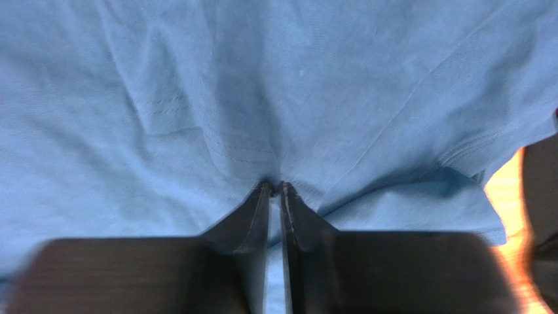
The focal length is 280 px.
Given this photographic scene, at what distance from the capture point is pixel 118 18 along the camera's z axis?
4.85 inches

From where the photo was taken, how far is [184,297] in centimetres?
3.3

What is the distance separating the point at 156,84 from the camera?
132 mm

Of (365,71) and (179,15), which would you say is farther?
(365,71)

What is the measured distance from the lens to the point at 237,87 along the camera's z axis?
14.0cm

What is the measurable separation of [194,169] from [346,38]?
4.19 inches

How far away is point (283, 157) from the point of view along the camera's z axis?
161 mm

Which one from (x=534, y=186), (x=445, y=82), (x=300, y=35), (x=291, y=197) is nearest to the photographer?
(x=291, y=197)

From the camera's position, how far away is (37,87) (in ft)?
0.44

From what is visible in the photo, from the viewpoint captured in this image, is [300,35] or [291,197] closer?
[291,197]

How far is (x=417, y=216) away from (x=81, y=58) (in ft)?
0.64

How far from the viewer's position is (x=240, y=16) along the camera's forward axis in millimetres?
128

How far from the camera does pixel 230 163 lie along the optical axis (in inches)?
6.07

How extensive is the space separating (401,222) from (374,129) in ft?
0.19

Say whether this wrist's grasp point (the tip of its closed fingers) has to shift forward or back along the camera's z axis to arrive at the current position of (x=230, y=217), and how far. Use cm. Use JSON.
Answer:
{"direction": "back", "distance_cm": 5.4}

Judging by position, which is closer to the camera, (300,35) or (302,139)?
(300,35)

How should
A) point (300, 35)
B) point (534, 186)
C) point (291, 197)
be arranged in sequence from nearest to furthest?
point (291, 197), point (300, 35), point (534, 186)

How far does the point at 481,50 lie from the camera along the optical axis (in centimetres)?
15.4

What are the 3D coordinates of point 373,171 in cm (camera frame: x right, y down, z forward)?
(6.0, 1.0, 17.4)

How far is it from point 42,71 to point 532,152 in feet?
0.95

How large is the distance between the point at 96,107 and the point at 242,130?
73mm

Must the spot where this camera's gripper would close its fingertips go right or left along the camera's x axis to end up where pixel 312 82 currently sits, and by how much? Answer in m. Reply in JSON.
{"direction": "right", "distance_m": 0.020}

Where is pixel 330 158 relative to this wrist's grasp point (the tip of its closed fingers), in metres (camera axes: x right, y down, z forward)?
(0.033, -0.015, 0.015)

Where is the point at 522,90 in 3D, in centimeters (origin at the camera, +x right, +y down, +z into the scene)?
(13.8, -3.6, 15.7)

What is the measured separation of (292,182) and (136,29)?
0.363 feet

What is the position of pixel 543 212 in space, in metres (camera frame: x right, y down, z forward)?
(0.198, 0.043, 0.207)

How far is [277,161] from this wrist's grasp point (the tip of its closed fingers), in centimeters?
1.8
